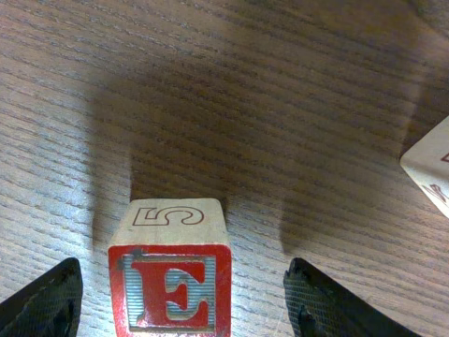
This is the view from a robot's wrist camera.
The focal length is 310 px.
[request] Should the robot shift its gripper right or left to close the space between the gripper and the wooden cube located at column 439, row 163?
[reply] right
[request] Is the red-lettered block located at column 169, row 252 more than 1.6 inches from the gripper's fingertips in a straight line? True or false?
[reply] False.
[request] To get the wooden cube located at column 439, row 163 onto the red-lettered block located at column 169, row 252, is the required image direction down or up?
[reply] down
